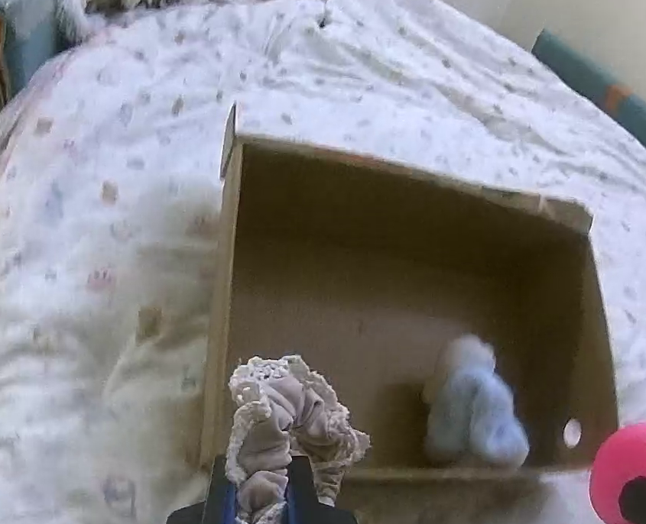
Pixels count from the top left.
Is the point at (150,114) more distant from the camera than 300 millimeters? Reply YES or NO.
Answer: YES.
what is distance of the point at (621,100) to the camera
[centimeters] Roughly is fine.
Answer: 116
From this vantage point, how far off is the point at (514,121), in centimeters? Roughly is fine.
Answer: 93
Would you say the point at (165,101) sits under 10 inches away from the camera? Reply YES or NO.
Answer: NO.
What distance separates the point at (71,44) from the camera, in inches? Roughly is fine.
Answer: 23
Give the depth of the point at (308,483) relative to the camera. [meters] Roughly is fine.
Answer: 0.10
